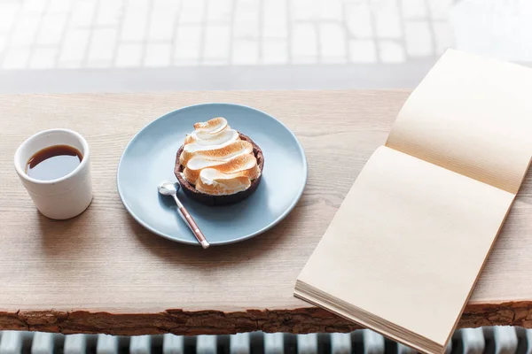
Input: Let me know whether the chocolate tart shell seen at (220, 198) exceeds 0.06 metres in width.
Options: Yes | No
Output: Yes
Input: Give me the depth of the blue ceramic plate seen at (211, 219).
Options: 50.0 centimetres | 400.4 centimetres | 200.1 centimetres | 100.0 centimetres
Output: 100.0 centimetres
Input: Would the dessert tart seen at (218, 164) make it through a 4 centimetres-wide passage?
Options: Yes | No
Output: No
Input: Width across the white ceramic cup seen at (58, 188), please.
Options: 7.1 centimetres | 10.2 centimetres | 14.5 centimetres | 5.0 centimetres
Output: 7.1 centimetres
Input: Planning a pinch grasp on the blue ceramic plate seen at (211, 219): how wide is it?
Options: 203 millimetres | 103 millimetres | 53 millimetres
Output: 203 millimetres
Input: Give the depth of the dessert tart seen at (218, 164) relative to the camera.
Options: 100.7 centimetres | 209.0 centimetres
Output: 100.7 centimetres
